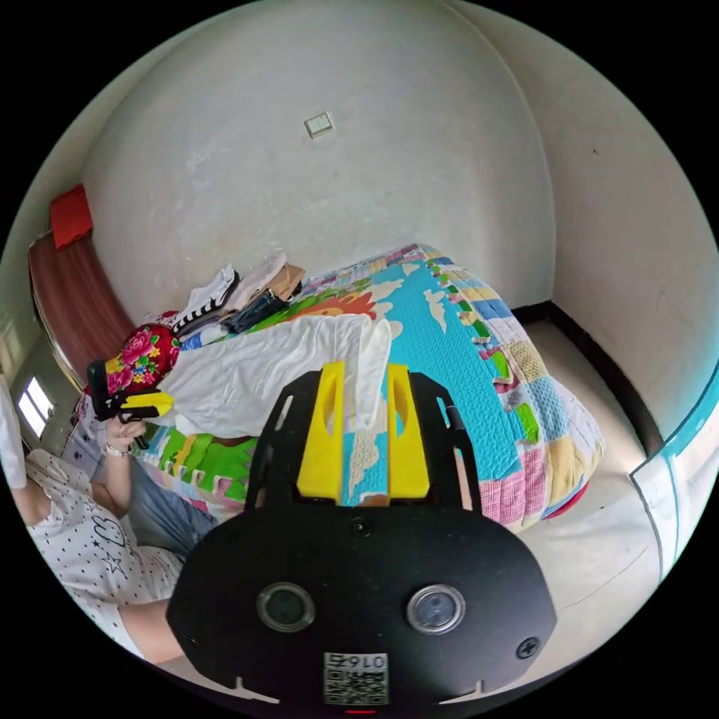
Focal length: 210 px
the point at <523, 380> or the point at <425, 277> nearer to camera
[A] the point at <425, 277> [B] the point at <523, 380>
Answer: B
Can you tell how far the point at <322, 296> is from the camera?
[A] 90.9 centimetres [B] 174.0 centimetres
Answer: A
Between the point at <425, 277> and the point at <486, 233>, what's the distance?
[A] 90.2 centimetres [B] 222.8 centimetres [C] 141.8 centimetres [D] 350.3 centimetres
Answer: A
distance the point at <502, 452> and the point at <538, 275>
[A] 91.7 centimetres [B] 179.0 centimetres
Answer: B
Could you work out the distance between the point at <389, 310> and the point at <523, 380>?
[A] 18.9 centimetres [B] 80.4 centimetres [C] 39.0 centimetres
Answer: C
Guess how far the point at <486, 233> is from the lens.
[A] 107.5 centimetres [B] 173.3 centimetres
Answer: A
